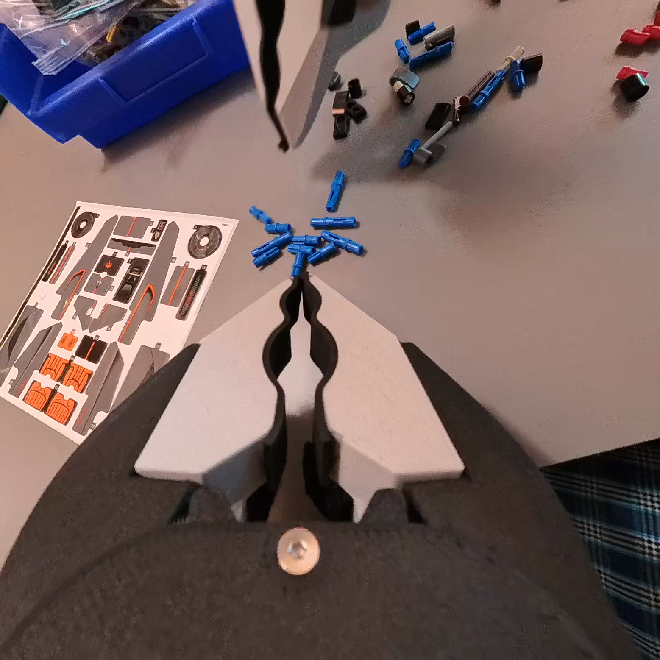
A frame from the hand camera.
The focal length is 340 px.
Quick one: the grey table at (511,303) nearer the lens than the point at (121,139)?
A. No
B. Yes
B
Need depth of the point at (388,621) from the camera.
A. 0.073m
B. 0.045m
B
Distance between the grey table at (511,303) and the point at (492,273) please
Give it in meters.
0.015m
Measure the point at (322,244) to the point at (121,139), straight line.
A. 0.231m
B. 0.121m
A
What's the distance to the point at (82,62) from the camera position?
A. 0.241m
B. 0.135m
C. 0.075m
A
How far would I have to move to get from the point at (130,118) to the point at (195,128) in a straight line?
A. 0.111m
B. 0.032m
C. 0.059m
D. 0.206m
C
